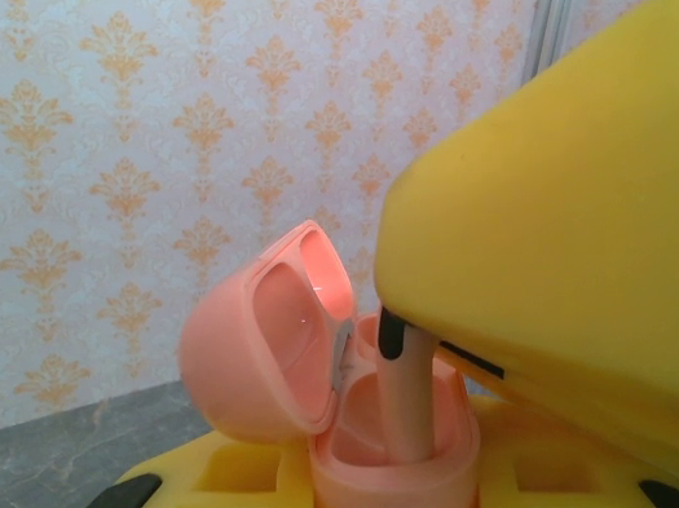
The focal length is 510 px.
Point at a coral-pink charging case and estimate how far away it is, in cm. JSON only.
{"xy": [261, 340], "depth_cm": 6.6}
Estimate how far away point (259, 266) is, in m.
0.074
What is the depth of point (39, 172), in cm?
42.4
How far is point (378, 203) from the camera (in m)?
0.670
